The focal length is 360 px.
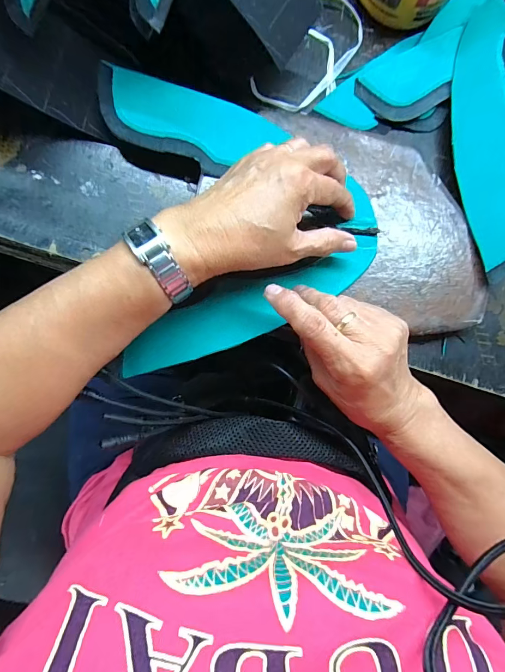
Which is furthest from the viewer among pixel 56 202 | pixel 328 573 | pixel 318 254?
pixel 56 202

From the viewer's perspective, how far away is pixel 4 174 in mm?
304

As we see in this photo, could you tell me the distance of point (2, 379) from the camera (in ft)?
0.69

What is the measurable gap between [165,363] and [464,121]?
34.7 cm

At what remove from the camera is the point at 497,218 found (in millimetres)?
322

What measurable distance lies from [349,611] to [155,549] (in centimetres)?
10.4

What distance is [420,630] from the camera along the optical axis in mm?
176

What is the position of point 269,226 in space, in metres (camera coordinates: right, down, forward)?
(0.011, -0.073, 0.241)

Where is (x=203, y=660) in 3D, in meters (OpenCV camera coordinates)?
(-0.022, 0.143, 0.161)

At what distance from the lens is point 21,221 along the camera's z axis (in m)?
0.30

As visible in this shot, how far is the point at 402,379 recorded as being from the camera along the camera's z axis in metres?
0.27

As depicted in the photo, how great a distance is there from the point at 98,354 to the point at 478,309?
0.32m

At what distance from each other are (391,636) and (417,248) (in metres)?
0.28

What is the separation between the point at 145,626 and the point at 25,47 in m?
0.38

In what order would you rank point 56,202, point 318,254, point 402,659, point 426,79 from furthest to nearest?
point 426,79 → point 56,202 → point 318,254 → point 402,659

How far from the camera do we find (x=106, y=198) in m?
0.32

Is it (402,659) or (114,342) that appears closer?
(402,659)

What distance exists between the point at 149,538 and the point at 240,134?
1.018ft

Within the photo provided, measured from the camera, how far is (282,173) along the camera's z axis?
241 mm

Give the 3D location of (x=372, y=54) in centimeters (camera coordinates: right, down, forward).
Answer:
(11.7, -27.5, 35.5)

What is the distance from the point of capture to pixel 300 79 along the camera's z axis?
34.2cm

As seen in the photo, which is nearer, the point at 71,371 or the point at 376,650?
the point at 376,650

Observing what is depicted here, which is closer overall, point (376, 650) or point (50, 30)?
point (376, 650)
